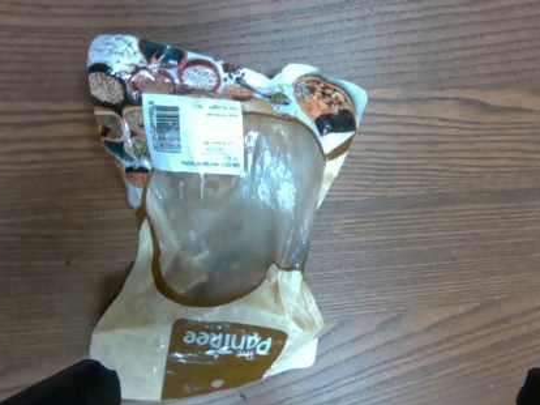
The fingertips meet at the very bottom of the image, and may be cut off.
the snack bag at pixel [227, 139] relative offset (hand frame) (centimeters; use signs: + is right and down and forward) = [-4.5, -2.1, 14.8]
